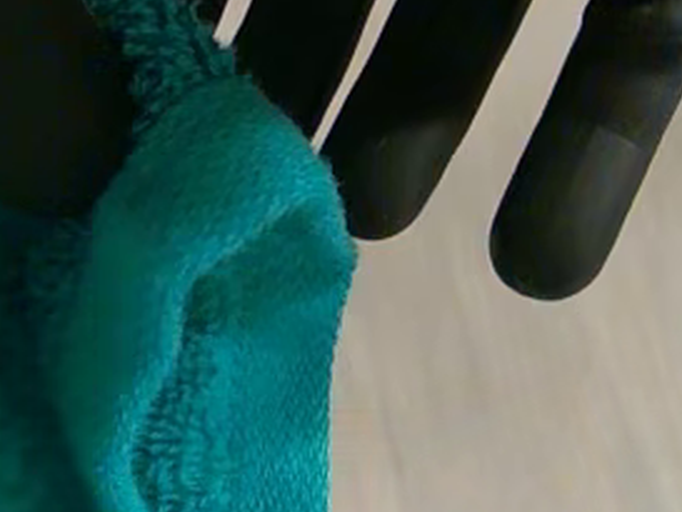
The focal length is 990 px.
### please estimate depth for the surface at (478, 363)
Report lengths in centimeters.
61.6 cm.

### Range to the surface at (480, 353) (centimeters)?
61.7 cm.

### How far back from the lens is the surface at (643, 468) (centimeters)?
58.3 cm.

